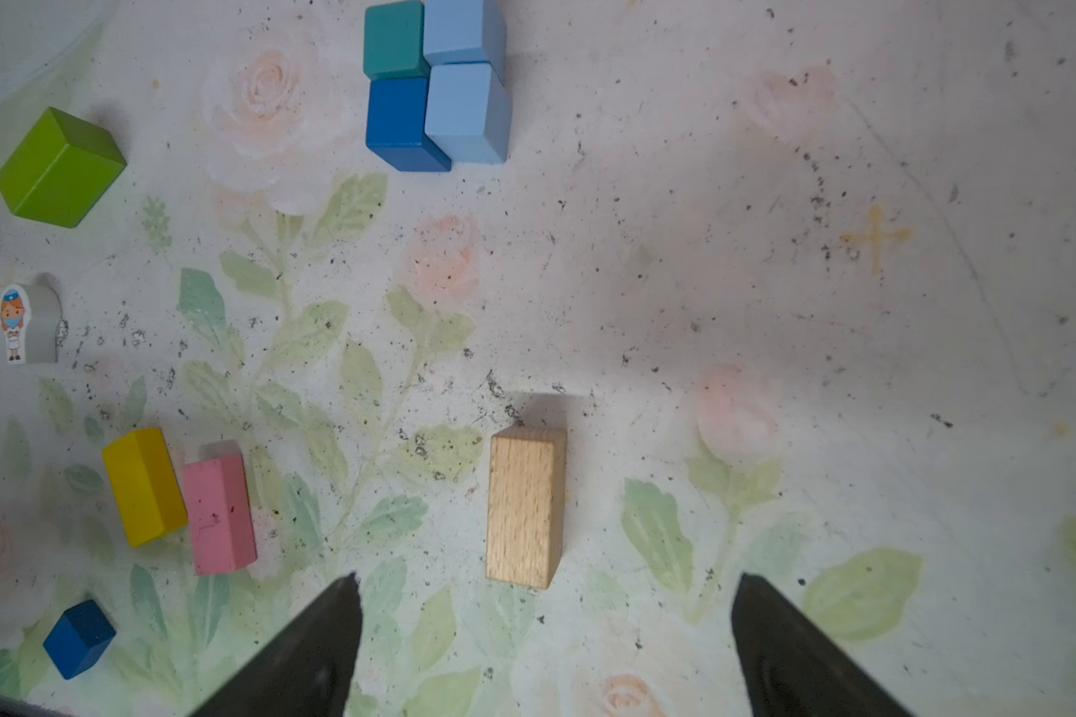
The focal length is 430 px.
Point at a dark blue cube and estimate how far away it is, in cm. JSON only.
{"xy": [75, 643], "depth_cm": 26.9}
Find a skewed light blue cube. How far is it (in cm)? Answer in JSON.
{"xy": [467, 123], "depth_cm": 19.1}
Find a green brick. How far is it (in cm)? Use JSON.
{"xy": [67, 164], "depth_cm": 25.7}
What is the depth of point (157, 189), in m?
0.273
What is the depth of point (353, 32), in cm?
23.9
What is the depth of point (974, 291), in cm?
17.2
